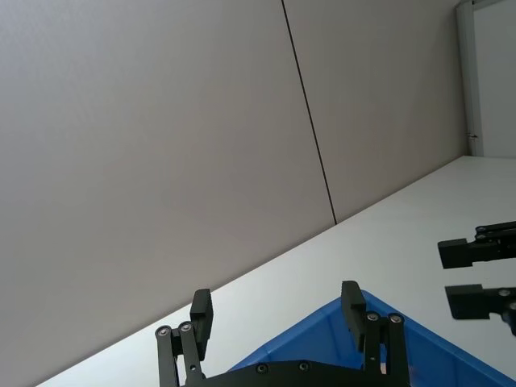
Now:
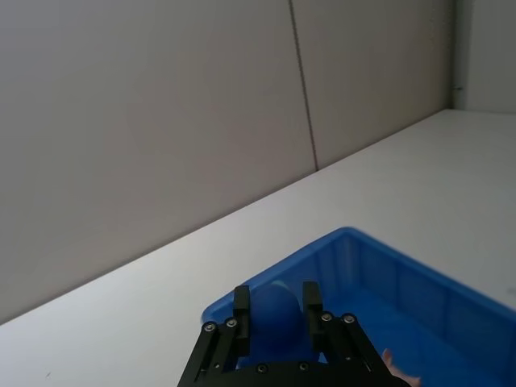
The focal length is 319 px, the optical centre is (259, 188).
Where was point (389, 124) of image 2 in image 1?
[406, 174]
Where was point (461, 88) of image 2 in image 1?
[476, 136]
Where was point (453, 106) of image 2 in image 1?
[471, 153]
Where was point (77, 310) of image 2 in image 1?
[109, 369]
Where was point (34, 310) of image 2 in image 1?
[70, 367]
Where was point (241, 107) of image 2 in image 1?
[259, 170]
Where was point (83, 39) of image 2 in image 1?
[121, 124]
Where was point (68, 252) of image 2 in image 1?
[103, 311]
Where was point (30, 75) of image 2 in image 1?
[77, 157]
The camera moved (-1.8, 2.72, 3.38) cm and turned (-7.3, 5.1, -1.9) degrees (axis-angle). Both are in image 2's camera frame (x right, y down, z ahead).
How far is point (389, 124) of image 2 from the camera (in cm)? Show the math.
In image 1: (406, 174)
Lens distortion: small
Corrected for the turn = (406, 174) rotated by (7.3, -5.1, 1.9) degrees = (375, 138)
Shift in x = 375 − 389 = -14 px
Pixels from centre = 375 − 259 = 116 px
Depth = (focal length × move right − pixels from centre × move ahead) ÷ shift = (319 × (-1.8) − 116 × 3.38) ÷ (-14) = (-574.2 − 392.08) ÷ (-14) = -966.28 ÷ (-14) = 69.0 cm
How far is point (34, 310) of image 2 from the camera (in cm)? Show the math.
In image 1: (70, 367)
Lens distortion: small
Corrected for the turn = (70, 367) rotated by (7.3, -5.1, 1.9) degrees = (37, 319)
Shift in y = 319 − 310 = 9 px, too small to triangulate
Depth by eye ≈ 41.0 cm
